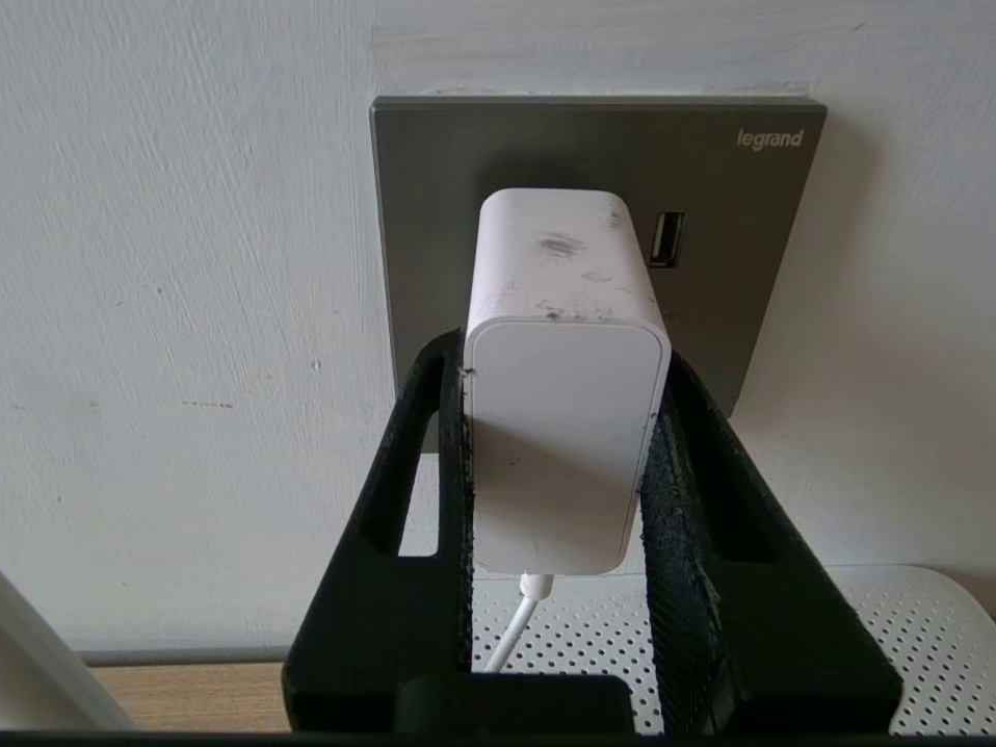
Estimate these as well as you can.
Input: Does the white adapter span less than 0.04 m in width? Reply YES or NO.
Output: YES.
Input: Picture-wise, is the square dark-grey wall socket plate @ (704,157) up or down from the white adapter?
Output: up
